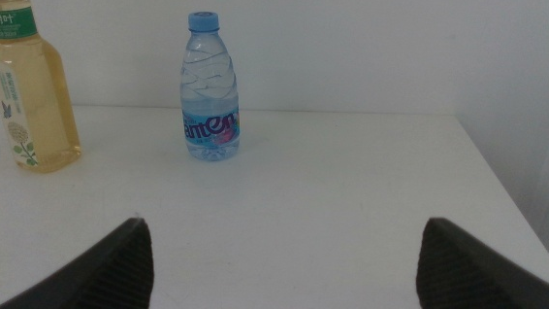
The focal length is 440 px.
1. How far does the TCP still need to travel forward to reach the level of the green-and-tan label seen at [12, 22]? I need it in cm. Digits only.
33.2
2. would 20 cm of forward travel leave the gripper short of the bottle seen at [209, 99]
Yes
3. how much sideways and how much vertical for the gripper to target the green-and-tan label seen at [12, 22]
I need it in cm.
24.9 left, 2.8 up
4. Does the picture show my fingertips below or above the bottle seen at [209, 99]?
Below
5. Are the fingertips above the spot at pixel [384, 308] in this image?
Yes
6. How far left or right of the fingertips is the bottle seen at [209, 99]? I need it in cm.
6.5 left
